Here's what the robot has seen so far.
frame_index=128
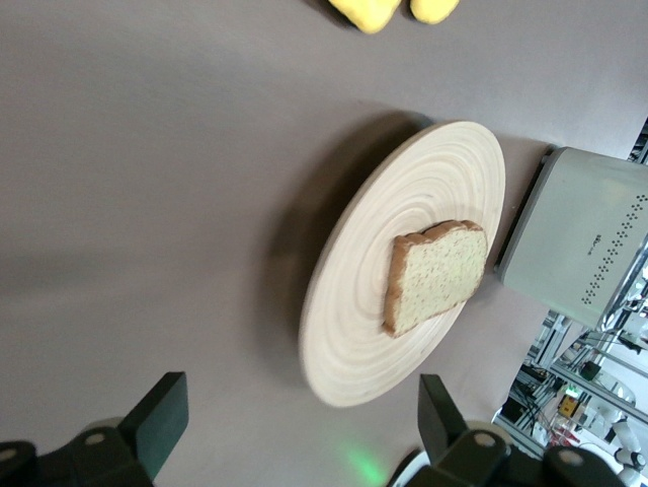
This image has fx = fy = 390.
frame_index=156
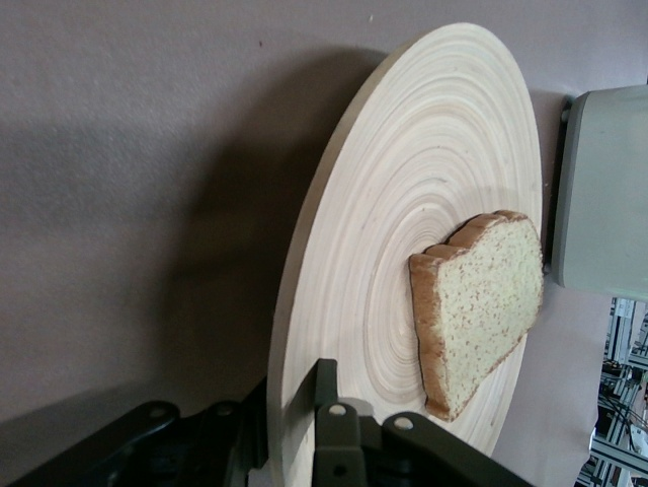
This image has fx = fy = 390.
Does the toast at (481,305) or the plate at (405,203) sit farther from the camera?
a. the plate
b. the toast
b
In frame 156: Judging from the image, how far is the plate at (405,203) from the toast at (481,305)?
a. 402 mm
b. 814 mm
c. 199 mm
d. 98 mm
d
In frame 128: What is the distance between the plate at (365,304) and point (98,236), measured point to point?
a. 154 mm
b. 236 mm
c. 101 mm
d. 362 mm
b
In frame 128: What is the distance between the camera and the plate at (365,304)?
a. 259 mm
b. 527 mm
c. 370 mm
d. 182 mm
c
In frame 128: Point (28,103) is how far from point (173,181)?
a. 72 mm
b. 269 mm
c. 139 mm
a
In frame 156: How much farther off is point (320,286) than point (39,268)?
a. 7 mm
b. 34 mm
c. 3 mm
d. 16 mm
b
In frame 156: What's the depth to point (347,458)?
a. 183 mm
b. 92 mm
b
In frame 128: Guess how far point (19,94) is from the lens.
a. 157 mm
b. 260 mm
a
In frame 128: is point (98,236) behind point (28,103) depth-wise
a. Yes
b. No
a
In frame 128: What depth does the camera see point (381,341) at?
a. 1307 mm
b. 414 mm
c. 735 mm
b
